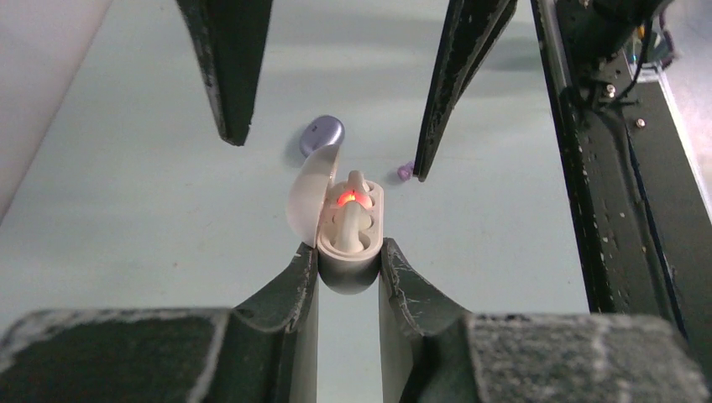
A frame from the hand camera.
The z-distance from the camera to the point at (77, 19) is 573 mm.
The point at (324, 53) is at a depth of 539 mm.
From the viewpoint of this photo, the point at (125, 130) is 508 mm away.
The z-distance from the camera to the point at (267, 248) is 419 mm.
The point at (526, 37) is at a depth of 526 mm.
The range from the camera to the point at (639, 207) is 402 mm.
